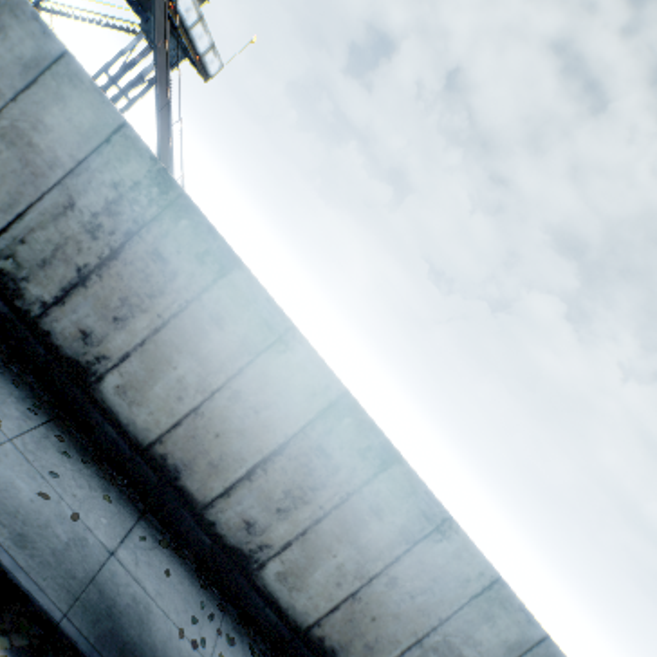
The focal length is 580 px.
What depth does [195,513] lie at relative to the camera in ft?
27.8

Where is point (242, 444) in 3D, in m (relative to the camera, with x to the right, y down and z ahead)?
(-1.29, 1.74, 8.42)

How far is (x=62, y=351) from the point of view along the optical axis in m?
8.27

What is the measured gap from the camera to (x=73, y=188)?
8135 millimetres

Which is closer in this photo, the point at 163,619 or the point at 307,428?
the point at 163,619

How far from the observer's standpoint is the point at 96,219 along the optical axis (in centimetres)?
816

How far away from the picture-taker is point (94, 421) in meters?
8.30

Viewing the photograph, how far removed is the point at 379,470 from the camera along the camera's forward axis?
8.50 m

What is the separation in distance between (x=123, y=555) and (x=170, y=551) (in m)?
1.12

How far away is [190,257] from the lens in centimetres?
823

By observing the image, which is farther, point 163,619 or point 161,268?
point 161,268

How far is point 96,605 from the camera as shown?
607 cm

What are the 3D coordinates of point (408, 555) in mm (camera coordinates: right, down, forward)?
(1185, 3431, 8591)

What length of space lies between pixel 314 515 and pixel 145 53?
2109cm

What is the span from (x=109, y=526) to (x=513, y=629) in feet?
20.3

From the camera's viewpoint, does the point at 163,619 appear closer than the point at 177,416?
Yes

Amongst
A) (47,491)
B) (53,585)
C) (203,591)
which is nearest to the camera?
(53,585)

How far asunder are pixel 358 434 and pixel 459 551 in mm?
2366

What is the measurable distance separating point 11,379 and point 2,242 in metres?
1.98

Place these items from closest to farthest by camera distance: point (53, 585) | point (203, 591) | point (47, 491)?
point (53, 585) → point (47, 491) → point (203, 591)

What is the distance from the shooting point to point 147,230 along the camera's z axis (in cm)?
819

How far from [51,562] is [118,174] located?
16.8 feet

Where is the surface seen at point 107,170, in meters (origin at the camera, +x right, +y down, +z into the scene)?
(-3.13, -2.20, 8.13)
